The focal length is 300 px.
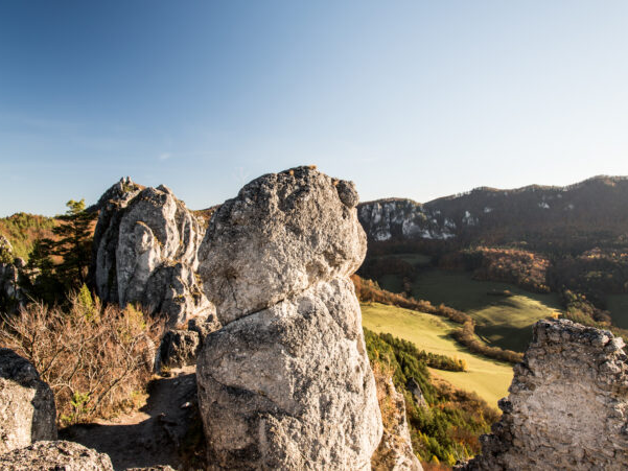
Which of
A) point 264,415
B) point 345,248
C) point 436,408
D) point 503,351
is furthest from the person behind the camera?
point 503,351

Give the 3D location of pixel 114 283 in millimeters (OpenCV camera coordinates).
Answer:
(-18721, 4524, 28521)

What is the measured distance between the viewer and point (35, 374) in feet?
19.1

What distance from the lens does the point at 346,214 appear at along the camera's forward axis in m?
6.42

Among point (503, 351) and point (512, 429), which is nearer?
point (512, 429)

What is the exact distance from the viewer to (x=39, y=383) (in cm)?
579

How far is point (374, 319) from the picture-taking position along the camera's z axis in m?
47.5

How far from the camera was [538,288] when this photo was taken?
74.5 meters

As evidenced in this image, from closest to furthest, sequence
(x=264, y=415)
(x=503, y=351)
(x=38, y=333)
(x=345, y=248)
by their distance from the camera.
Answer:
(x=264, y=415) → (x=345, y=248) → (x=38, y=333) → (x=503, y=351)

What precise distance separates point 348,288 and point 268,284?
1926 millimetres

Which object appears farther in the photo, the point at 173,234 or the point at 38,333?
the point at 173,234

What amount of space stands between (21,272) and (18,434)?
38377mm

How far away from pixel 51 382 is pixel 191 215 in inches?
1093

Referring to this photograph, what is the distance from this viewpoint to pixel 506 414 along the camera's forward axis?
6.53 metres

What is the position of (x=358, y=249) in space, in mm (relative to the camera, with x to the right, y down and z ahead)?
(1027, 310, 6744)

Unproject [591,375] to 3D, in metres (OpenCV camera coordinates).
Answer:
(5.39, 2.71, 5.63)

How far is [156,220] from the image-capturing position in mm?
29826

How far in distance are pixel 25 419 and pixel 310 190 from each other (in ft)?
21.1

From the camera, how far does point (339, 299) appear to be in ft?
19.7

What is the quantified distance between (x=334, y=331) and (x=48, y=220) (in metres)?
74.3

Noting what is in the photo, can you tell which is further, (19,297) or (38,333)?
(19,297)

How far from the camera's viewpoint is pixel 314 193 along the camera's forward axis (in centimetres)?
593

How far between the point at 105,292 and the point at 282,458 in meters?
30.5
